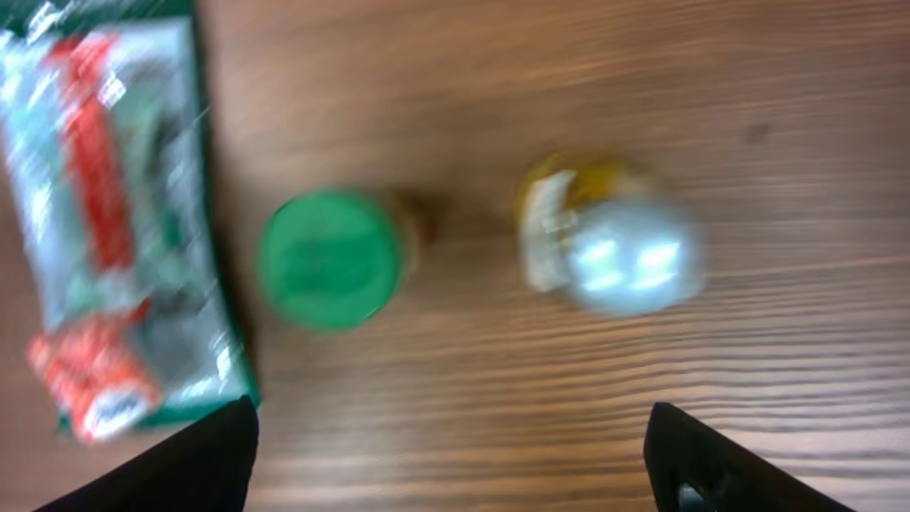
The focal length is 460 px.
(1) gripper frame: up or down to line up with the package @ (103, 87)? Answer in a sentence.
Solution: For pointing at the package @ (103, 87), the required vertical shift in the gripper's own frame is up.
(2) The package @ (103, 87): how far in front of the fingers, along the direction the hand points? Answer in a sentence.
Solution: The remaining forward travel before the fingers are even with the package @ (103, 87) is 19.4 cm.
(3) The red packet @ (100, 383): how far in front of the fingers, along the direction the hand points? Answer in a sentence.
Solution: The remaining forward travel before the fingers are even with the red packet @ (100, 383) is 15.2 cm.
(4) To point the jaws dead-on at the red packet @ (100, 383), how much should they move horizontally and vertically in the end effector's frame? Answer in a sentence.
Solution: To line the gripper up with the red packet @ (100, 383) in its own frame, it should move 21.9 cm to the left and 12.0 cm down.
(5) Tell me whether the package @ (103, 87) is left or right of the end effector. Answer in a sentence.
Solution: In the photo, the package @ (103, 87) is found to the left of the gripper.
